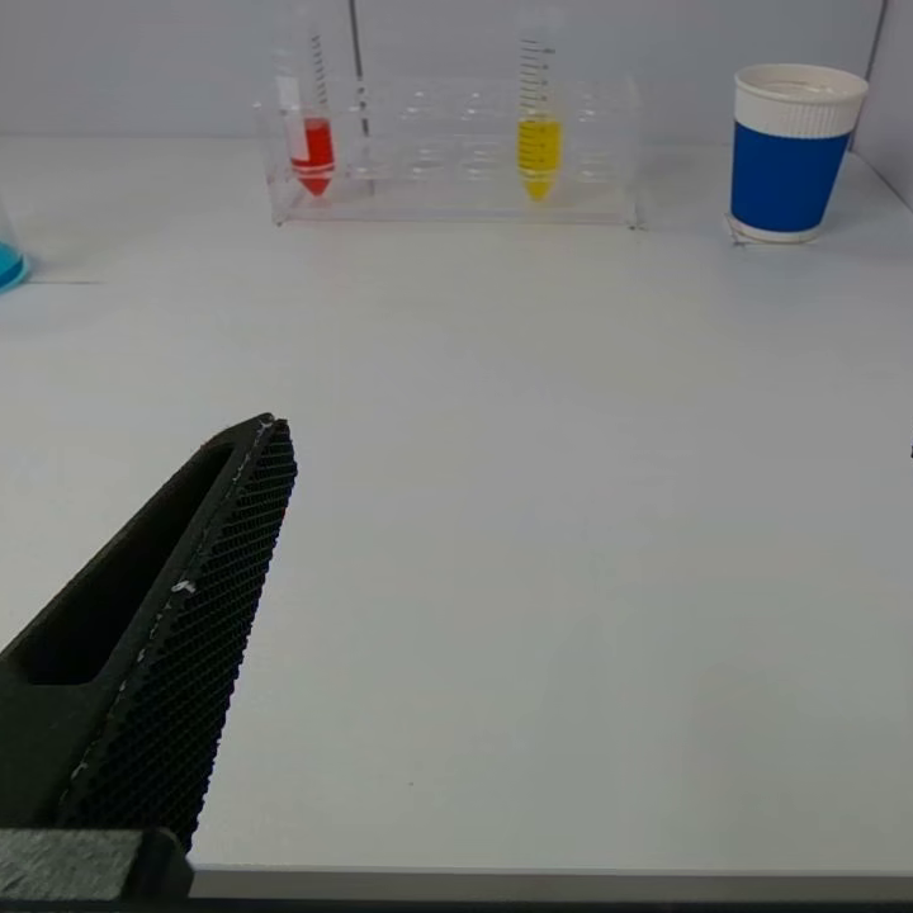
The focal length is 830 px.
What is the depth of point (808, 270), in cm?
49.6
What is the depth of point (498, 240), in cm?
52.2
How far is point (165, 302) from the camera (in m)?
0.454
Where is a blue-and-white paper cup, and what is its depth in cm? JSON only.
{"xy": [796, 109], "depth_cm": 46.2}
